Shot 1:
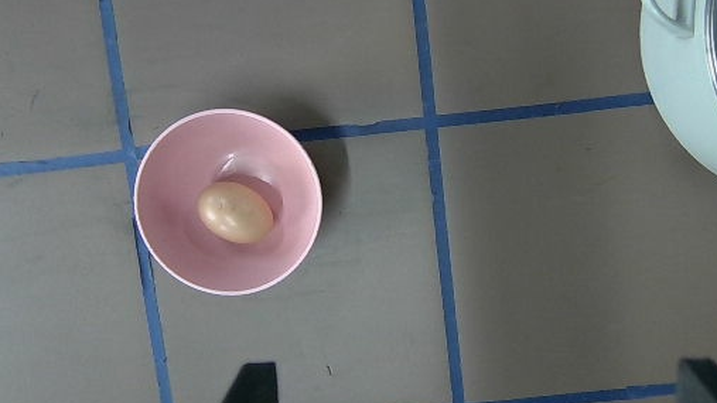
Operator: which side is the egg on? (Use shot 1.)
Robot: left
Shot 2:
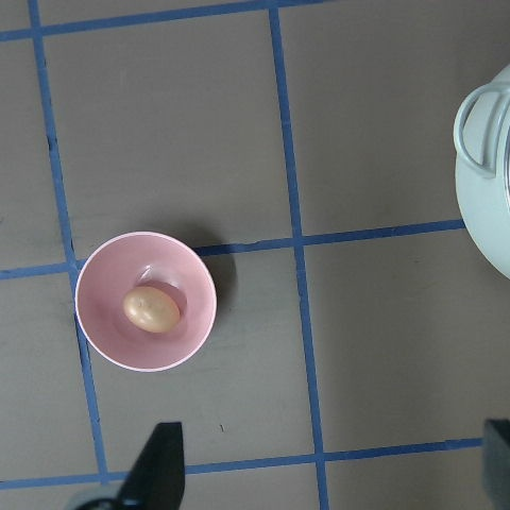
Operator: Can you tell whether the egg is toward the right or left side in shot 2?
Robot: left
